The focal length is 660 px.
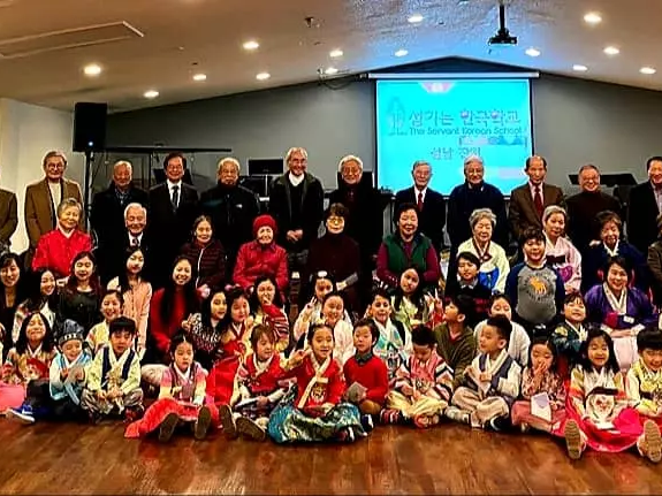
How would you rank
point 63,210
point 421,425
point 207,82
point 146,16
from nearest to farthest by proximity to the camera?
point 421,425 < point 63,210 < point 146,16 < point 207,82

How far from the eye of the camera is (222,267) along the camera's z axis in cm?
449

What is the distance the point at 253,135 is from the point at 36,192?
5.89m

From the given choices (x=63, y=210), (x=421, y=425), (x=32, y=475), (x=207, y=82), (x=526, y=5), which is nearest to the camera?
(x=32, y=475)

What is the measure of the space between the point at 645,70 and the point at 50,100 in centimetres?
793

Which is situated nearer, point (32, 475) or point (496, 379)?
point (32, 475)

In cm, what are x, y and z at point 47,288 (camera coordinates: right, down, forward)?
(-177, 25, 414)

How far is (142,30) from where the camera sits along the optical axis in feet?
19.0

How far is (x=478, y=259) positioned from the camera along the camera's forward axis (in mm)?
4271

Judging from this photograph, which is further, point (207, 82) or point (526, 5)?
point (207, 82)

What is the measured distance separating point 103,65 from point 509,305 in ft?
16.7

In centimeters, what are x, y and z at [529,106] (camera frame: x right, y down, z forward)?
(308, -220, 1022)

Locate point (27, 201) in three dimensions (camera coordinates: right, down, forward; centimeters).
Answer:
(-226, -34, 492)

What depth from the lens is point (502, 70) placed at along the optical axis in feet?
33.7

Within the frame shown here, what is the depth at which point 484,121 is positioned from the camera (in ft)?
33.3

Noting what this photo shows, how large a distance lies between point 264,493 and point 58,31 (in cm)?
443

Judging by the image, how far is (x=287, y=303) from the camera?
4.53 meters

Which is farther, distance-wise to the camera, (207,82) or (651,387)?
(207,82)

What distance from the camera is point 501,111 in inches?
401

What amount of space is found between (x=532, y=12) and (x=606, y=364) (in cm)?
494

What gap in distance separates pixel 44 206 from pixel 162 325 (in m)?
1.47

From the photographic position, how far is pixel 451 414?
353cm

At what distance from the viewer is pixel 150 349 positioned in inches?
166
